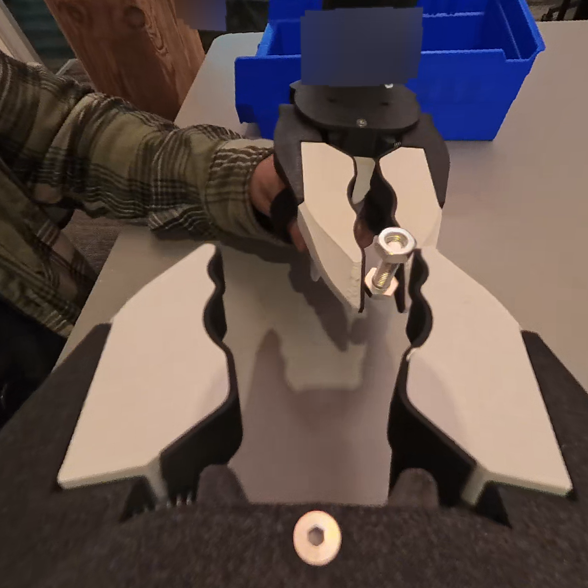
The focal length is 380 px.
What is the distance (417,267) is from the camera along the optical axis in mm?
116

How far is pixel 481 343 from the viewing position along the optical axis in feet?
0.274

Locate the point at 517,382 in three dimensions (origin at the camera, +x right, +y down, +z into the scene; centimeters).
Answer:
(4.5, 1.7, 7.4)

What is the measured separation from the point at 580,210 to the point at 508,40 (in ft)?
0.662

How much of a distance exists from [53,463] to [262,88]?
393 millimetres

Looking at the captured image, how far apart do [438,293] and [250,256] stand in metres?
0.272

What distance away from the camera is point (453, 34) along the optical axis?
1.547 feet

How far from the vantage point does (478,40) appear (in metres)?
0.468

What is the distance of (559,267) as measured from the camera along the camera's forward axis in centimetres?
30.9

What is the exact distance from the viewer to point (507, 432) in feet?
0.216

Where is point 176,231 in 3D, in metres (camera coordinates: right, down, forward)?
(-0.115, -0.064, 0.385)

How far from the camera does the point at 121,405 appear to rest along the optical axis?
0.242ft

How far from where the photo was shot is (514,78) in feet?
1.082

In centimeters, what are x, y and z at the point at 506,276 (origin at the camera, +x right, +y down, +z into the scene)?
(18.2, -1.7, 31.0)

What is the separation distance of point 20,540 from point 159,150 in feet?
1.087

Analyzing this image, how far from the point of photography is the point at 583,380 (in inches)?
10.22
